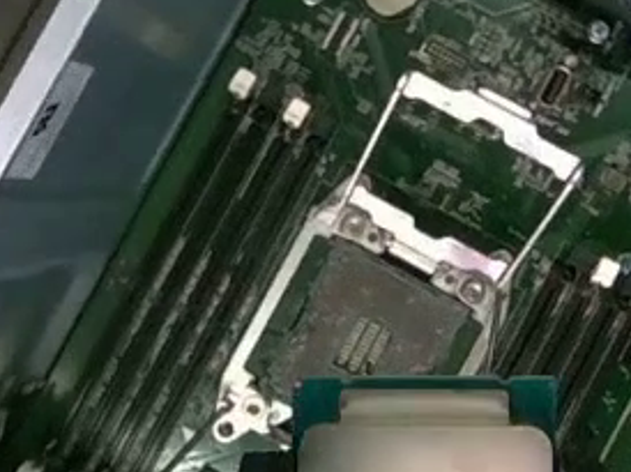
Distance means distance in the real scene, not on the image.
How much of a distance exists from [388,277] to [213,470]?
8.8cm

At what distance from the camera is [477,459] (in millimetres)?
153

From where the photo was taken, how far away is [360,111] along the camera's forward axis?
0.32 meters

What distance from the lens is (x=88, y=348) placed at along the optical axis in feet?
1.07

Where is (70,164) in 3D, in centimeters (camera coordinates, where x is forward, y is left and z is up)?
(23.9, 6.3, 1.9)

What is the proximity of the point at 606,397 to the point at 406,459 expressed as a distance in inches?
7.04

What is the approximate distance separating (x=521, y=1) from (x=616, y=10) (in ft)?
0.12

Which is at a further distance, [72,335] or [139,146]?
[72,335]

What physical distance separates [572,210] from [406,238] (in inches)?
2.31

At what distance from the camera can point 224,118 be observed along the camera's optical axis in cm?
31.6

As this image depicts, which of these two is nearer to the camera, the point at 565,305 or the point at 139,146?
the point at 139,146

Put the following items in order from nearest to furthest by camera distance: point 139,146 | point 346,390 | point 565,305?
1. point 346,390
2. point 139,146
3. point 565,305

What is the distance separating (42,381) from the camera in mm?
328

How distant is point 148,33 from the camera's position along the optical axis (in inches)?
9.33

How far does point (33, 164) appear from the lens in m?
0.22

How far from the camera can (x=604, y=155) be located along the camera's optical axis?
1.018 feet

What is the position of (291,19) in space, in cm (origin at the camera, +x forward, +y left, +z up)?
(31.7, 0.8, 7.6)

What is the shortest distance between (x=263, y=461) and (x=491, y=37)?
0.20 meters

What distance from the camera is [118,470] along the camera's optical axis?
325 mm

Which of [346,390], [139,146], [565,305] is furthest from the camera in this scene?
[565,305]

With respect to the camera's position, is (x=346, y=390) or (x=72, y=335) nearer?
(x=346, y=390)

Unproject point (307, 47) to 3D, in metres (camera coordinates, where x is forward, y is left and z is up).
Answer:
(0.316, 0.003, 0.066)

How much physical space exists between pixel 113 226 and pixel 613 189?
0.17 meters
